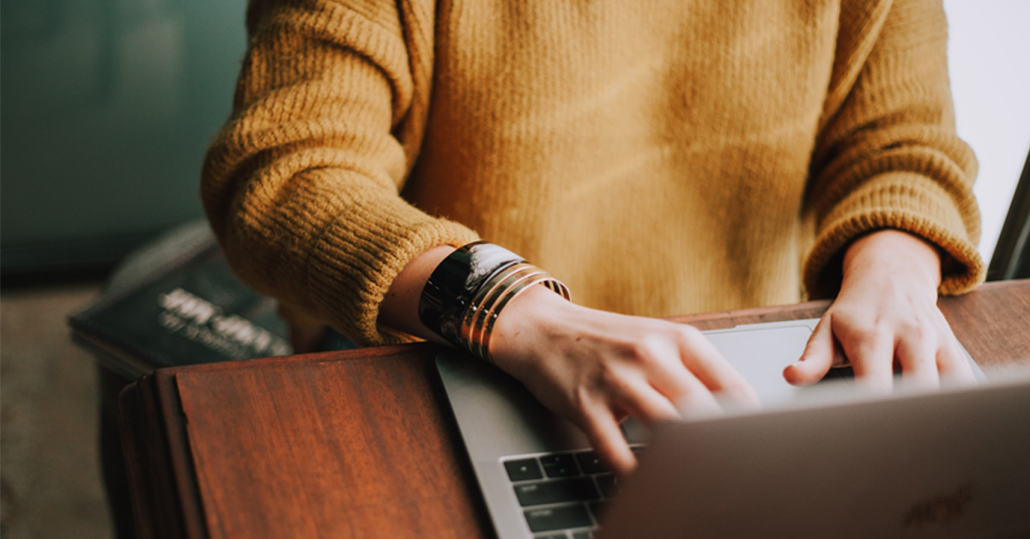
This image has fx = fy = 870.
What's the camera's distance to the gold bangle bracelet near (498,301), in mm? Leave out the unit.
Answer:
520
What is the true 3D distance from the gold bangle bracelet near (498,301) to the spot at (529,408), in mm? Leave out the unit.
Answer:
68
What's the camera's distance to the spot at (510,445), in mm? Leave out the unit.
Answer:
464
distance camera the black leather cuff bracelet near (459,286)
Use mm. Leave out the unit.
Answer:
527
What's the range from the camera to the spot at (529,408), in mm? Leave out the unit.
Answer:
490
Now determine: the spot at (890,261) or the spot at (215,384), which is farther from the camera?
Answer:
spot at (890,261)
